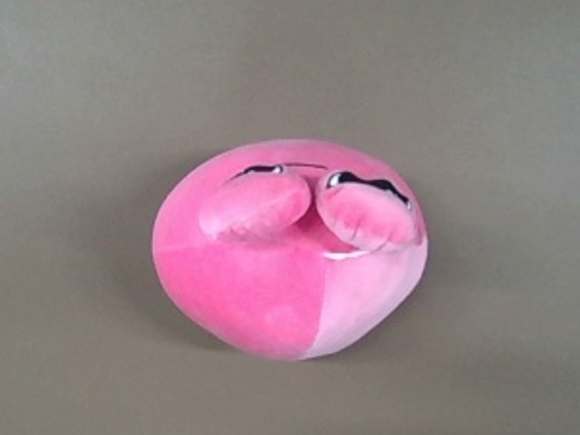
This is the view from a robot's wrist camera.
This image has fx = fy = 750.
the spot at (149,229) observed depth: 0.57 m
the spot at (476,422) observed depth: 0.60 m
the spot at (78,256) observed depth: 0.57 m
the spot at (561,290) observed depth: 0.60 m
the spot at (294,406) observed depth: 0.59 m
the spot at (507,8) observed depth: 0.58 m
